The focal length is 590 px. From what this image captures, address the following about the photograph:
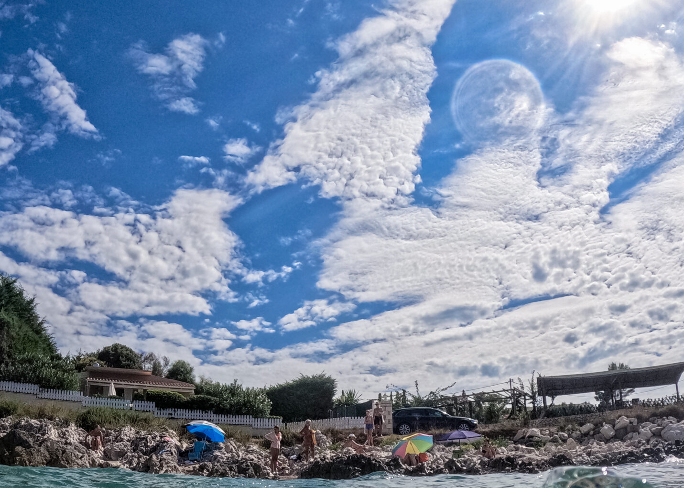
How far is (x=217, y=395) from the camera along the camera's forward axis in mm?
28571

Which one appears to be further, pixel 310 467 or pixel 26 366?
pixel 26 366

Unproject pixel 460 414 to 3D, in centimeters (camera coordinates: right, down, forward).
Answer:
(598, 884, 2968)

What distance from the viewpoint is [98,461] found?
14.2 meters

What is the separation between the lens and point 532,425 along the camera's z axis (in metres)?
23.7

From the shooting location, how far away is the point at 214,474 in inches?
555

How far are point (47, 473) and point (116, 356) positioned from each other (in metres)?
39.5

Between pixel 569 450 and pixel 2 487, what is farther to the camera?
pixel 569 450

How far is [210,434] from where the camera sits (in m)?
17.5

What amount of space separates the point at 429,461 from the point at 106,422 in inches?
513

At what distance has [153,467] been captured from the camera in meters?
14.4

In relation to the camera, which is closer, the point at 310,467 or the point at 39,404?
the point at 310,467

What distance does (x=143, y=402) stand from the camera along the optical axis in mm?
27500

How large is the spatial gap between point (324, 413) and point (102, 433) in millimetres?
15259

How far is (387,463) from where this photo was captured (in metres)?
14.9

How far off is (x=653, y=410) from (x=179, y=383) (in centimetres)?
2765

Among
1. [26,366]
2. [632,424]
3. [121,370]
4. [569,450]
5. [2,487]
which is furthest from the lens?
[121,370]

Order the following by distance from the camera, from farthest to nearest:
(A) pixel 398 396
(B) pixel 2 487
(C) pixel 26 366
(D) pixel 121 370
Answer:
(D) pixel 121 370 > (A) pixel 398 396 > (C) pixel 26 366 > (B) pixel 2 487

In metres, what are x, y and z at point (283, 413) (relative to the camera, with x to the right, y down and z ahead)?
(-3.39, 9.64, 32.14)

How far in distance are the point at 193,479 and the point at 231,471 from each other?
6.71 feet

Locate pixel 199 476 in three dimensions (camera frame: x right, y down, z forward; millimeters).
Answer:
(-3408, 5537, 13193)

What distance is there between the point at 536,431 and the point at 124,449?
14529mm

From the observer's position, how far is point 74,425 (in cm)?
1984
